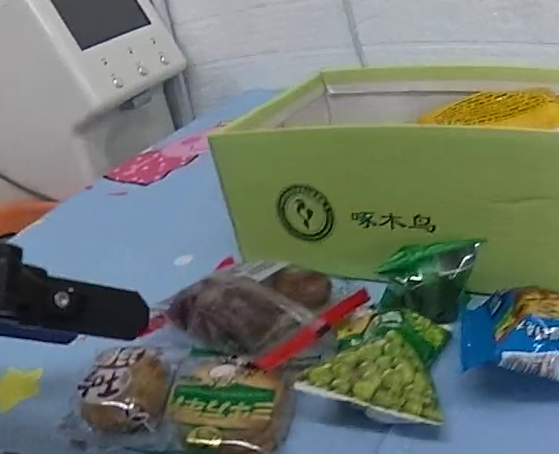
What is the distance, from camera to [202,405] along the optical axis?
0.214 meters

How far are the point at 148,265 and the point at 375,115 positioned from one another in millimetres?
208

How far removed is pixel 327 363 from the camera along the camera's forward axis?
0.209 m

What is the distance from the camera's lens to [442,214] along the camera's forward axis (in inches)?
10.54

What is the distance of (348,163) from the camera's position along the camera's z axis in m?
0.281

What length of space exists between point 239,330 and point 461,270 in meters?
0.106

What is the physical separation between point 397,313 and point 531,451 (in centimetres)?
8.4

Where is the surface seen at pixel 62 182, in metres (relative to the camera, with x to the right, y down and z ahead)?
(-0.326, -0.076, 0.790)

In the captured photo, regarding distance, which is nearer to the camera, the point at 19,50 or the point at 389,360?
the point at 389,360

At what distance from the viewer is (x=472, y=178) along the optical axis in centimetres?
25.1

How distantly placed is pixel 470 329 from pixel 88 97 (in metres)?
0.619

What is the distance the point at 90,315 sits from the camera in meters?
0.174

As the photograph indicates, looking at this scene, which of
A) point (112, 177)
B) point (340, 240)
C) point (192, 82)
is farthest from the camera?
point (192, 82)

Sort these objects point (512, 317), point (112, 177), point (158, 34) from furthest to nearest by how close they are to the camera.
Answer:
point (158, 34) → point (112, 177) → point (512, 317)

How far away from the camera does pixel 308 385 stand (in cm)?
20.4

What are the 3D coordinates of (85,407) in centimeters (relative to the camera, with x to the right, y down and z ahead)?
(-8.4, 7.7, 21.9)

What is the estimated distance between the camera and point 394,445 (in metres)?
0.200

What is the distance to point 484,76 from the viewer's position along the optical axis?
0.370 m

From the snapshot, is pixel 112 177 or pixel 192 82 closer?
pixel 112 177

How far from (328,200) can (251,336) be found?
96 mm

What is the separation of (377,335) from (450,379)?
4.3 cm

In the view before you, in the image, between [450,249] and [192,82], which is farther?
[192,82]

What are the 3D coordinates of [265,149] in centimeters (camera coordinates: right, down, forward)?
(-0.7, -4.3, 30.1)
